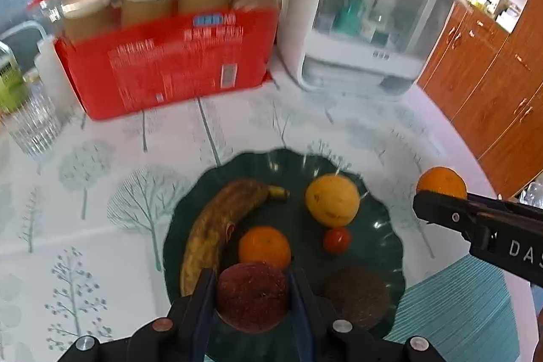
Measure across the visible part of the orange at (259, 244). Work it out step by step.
Actual span ≈ 4.5 cm
Endpoints: (239, 241), (290, 250)
Apparent span = sqrt((290 - 239)^2 + (250 - 241)^2) = 52 px
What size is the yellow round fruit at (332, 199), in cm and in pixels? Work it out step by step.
Actual span ≈ 5.4 cm
Endpoints: (314, 180), (352, 219)
Apparent span = sqrt((352 - 314)^2 + (219 - 180)^2) = 54 px
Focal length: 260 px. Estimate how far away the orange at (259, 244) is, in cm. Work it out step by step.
Distance from the camera = focal length * actual span / apparent span = 260 * 4.5 / 52 = 22.5 cm
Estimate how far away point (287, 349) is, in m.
0.208
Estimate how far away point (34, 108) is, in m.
0.260
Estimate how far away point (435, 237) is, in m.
0.286
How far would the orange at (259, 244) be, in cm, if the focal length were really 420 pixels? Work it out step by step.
Distance from the camera = focal length * actual span / apparent span = 420 * 4.5 / 52 = 36.3 cm
